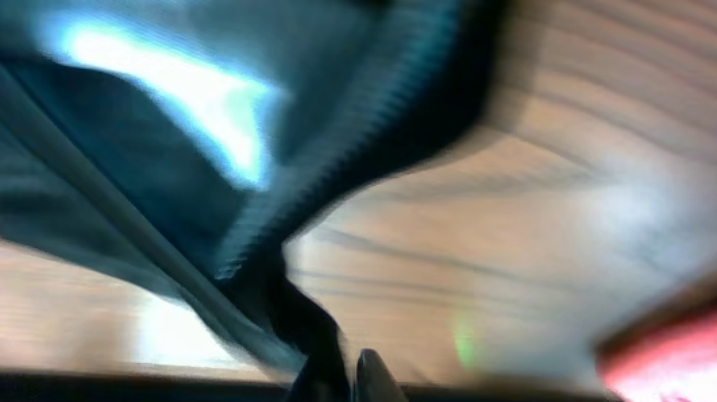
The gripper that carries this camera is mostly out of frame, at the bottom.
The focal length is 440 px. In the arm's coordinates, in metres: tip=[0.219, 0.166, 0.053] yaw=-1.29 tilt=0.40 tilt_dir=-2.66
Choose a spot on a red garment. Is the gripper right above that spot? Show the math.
Red garment: pixel (697, 371)
Where the gripper would land: (323, 176)
Gap right in the picture: about 0.203 m
Gap up in the picture: about -0.139 m
Picture right, in the arm's axes = (cos(yaw), sin(yaw)) = (cos(-1.29), sin(-1.29)) = (0.277, -0.961)
Picture up, in the arm's axes = (-sin(yaw), cos(yaw)) = (0.961, 0.277)
Move = gap right * picture right + gap up * picture up = 0.203 * (0.277, -0.961) + (-0.139) * (0.961, 0.277) = (-0.077, -0.234) m
New position = tip + move = (0.219, 0.166) + (-0.077, -0.234) = (0.142, -0.068) m
Length of the move = sqrt((-0.077)^2 + (-0.234)^2) = 0.246 m
Lined up (within 0.02 m)? 0.246 >= 0.02, so no
